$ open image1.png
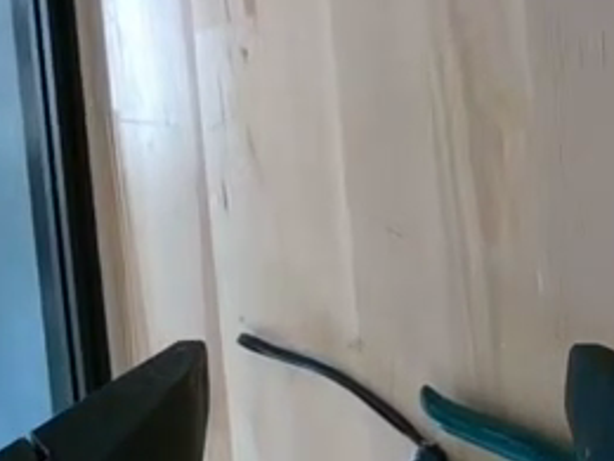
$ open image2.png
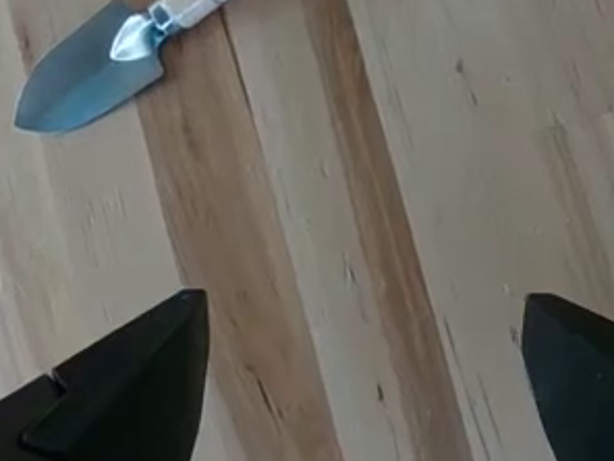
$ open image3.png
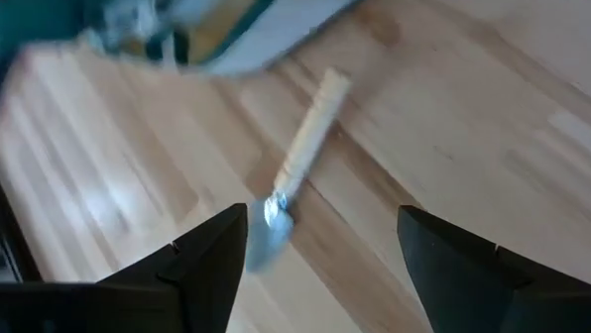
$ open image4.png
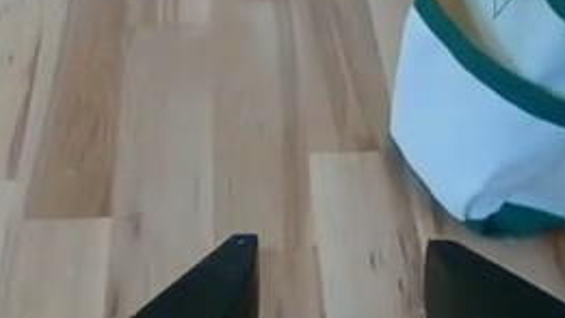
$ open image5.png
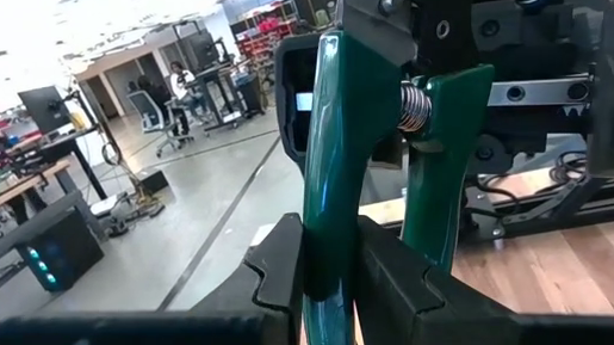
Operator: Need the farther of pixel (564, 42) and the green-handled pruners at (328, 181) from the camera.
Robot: Pixel (564, 42).
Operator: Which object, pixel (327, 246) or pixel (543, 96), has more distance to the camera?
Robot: Pixel (543, 96).
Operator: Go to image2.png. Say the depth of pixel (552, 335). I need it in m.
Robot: 0.095 meters.
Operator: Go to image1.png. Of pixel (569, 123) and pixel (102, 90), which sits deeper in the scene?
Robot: Pixel (102, 90).
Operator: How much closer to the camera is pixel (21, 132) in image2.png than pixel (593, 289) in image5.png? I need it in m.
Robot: 0.190 meters.
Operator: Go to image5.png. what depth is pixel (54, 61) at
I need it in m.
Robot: 4.942 meters.
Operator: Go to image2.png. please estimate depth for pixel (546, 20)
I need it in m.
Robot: 0.222 meters.
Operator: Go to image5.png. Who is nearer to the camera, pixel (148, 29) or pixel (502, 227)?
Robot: Pixel (502, 227).
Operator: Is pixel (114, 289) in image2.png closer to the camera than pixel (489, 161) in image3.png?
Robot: Nope.
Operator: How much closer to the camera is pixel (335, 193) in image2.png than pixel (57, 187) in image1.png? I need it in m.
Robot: 0.229 meters.
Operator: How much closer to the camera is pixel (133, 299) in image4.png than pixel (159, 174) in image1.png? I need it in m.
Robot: 0.149 meters.
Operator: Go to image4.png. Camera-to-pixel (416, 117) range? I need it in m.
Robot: 0.289 meters.
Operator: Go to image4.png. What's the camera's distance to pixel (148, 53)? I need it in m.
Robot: 0.365 meters.
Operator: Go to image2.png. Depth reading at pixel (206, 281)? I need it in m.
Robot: 0.253 meters.
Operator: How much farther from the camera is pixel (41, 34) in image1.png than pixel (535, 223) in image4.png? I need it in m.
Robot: 0.177 meters.
